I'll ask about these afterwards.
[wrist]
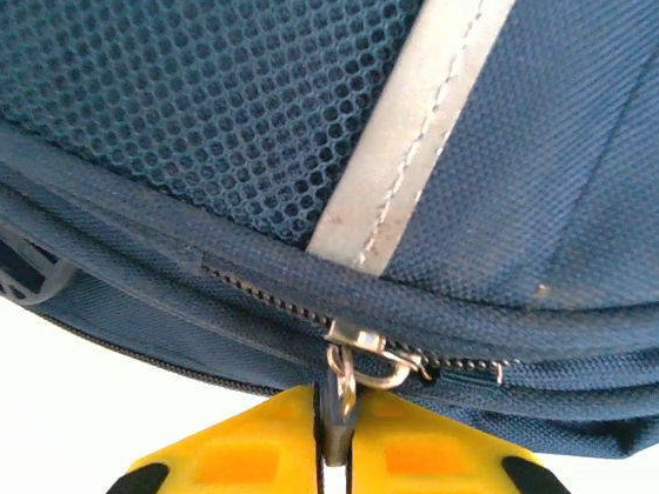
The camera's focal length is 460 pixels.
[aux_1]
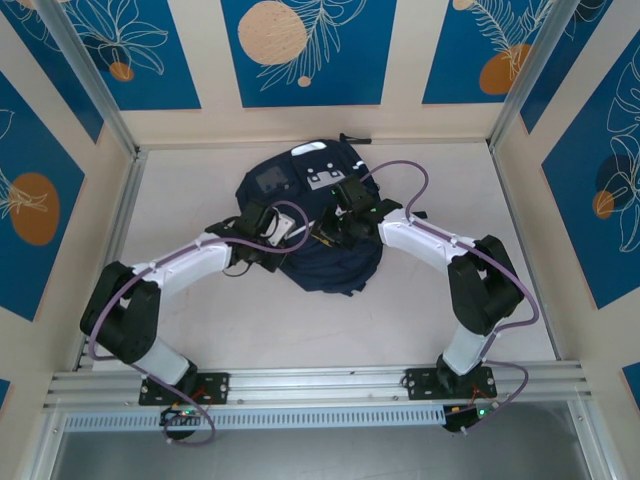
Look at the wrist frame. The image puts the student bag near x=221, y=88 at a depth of 2.6 inches.
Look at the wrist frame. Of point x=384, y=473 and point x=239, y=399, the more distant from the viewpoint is point x=239, y=399.
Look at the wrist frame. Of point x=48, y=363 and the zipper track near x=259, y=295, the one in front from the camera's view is the zipper track near x=259, y=295.
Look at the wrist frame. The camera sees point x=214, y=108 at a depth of 2.6 inches.
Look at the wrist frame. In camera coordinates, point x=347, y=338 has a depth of 2.8 inches.
